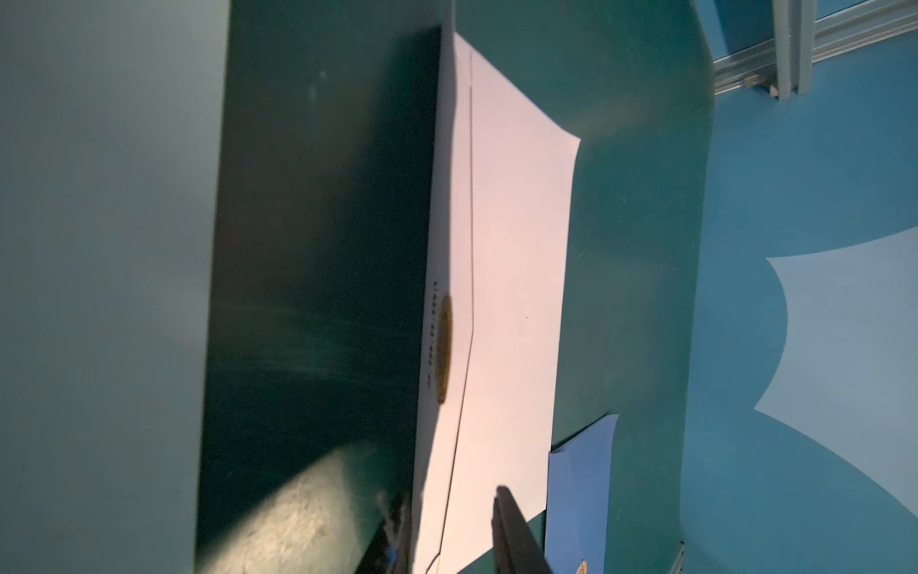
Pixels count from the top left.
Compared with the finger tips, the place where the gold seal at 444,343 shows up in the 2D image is higher.
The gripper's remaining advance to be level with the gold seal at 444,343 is 48mm.
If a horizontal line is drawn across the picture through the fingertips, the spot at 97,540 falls below it.
